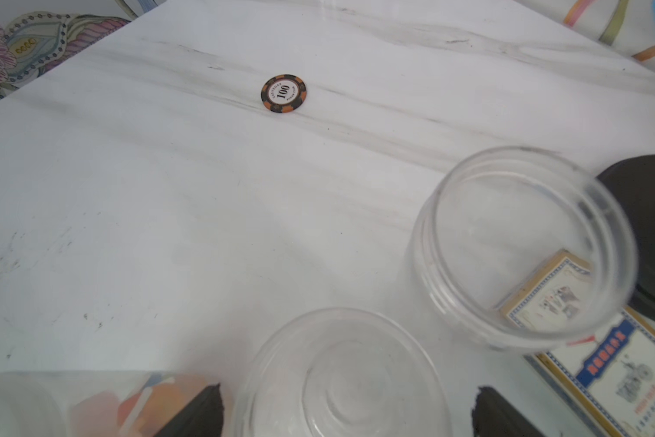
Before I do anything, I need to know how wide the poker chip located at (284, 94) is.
About 4.1 centimeters across.
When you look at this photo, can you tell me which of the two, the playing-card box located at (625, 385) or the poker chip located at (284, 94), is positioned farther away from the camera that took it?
The more distant is the poker chip.
